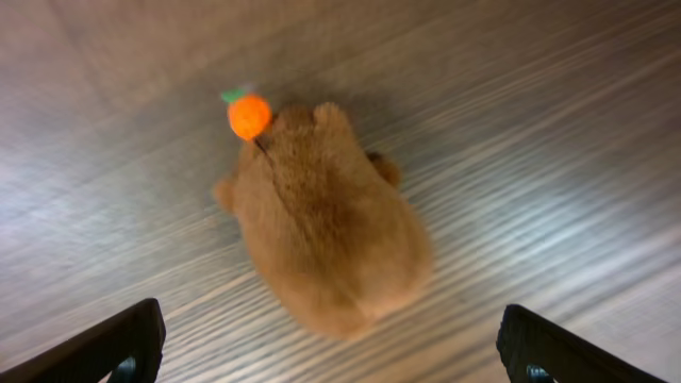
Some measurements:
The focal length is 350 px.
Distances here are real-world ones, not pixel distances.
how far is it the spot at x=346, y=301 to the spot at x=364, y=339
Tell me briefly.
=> About 106 mm, straight-line.
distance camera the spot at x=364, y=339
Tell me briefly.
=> The camera is 233 mm from the spot at x=364, y=339.
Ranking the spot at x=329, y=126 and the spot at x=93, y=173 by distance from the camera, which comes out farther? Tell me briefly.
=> That would be the spot at x=93, y=173.
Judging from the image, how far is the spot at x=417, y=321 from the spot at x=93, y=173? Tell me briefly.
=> approx 225 mm
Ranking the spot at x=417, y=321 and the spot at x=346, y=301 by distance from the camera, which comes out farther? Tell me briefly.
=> The spot at x=417, y=321 is the farther one.
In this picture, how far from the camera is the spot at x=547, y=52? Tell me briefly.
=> Looks like 208 mm.
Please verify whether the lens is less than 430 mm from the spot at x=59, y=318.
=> Yes.
